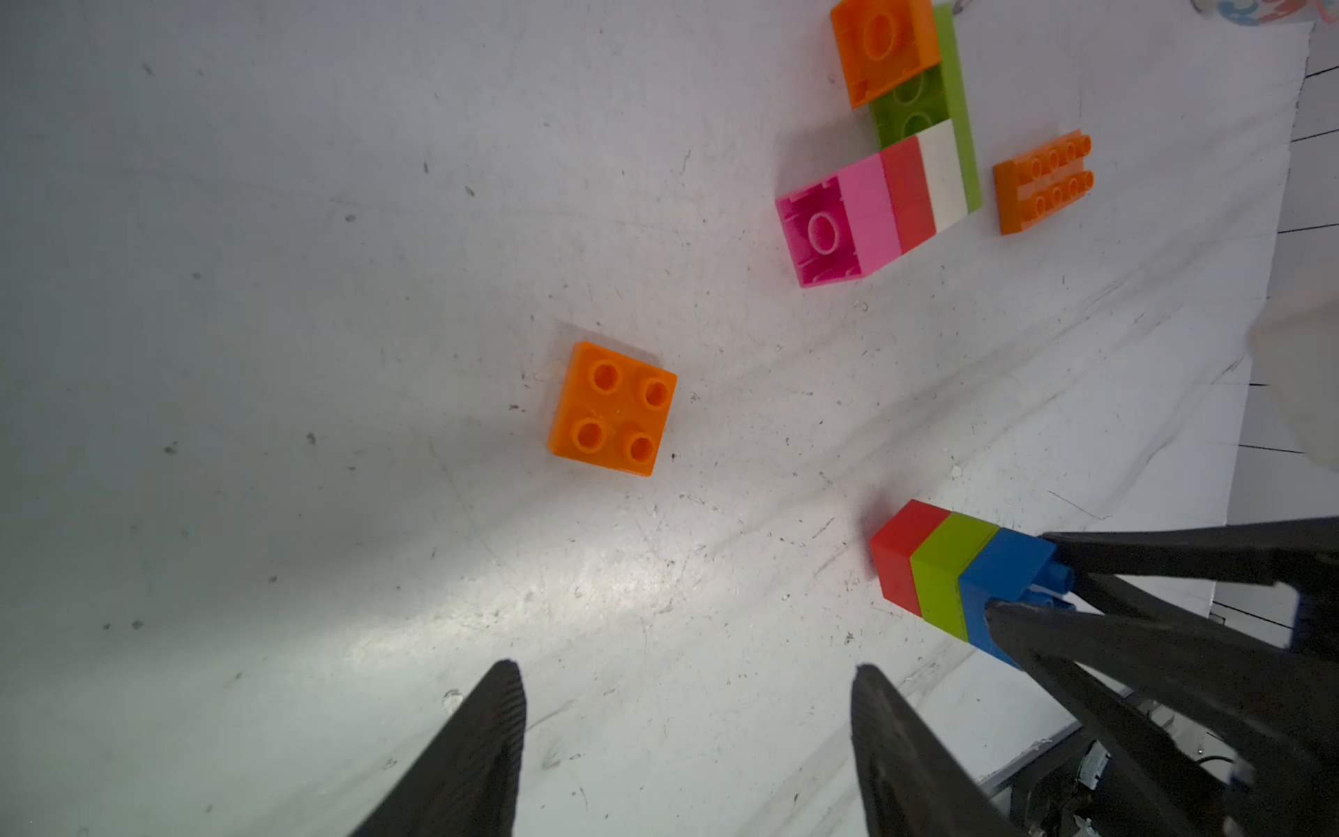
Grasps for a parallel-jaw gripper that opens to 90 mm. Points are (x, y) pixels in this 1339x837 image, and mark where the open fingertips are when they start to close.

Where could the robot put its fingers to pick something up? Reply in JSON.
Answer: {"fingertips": [[520, 382], [685, 432]]}

